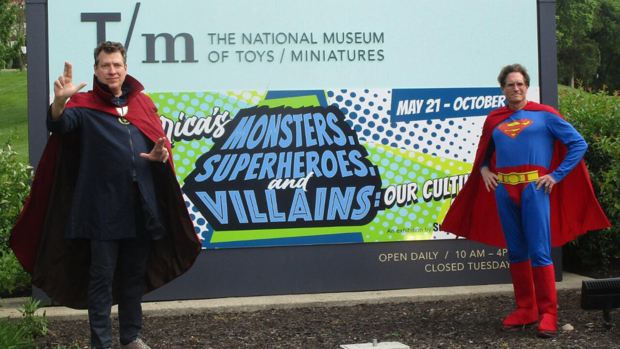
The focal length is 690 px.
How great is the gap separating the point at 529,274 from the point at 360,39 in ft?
8.41

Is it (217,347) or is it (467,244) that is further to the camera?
(467,244)

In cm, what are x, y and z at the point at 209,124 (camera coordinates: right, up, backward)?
(-87, 44, -602)

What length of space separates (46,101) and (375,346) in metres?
3.48

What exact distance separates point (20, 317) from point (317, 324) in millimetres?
2221

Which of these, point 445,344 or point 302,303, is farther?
point 302,303

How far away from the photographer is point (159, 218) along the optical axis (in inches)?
175

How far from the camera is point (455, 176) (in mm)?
6391

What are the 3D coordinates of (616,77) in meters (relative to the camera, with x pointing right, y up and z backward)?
(26.03, 8.26, -58.50)

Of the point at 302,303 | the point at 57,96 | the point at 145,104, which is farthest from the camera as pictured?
the point at 302,303

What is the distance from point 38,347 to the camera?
4.69 metres

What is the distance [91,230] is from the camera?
413 centimetres

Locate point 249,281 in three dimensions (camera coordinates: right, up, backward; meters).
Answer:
(-0.54, -0.96, -6.16)

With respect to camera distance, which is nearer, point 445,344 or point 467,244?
point 445,344

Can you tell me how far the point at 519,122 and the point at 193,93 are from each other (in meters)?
2.75

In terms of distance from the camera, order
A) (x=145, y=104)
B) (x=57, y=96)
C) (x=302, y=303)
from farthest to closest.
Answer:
(x=302, y=303) > (x=145, y=104) > (x=57, y=96)

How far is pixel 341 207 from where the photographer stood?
20.3 ft

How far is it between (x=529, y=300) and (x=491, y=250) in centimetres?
148

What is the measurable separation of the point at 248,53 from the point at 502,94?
2.40 m

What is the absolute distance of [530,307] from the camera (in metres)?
5.07

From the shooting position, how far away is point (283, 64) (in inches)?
242

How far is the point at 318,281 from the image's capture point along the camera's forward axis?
6.25 m

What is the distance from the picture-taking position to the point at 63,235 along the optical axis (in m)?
4.45
